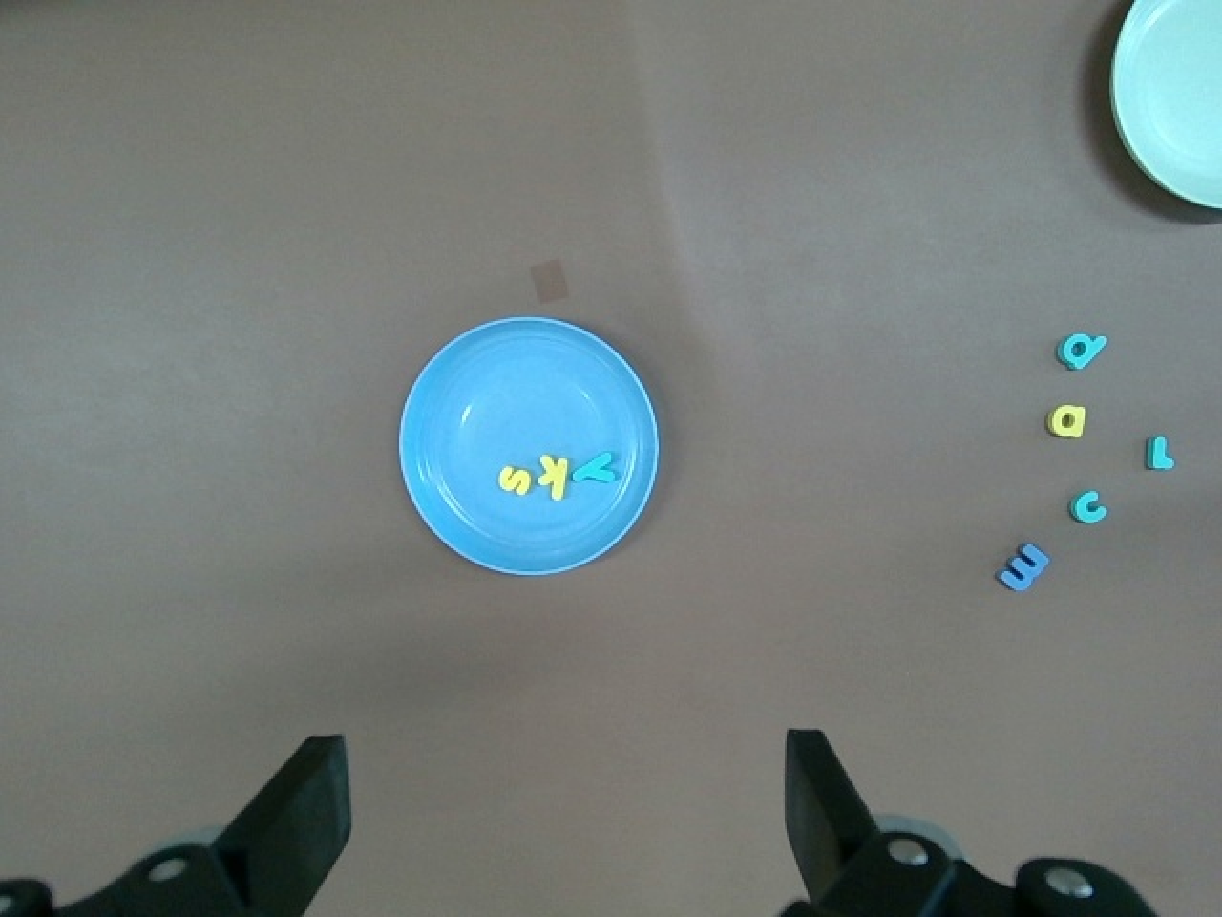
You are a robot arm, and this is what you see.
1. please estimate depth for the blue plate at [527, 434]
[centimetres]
58.6
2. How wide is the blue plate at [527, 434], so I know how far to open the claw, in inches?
7.8
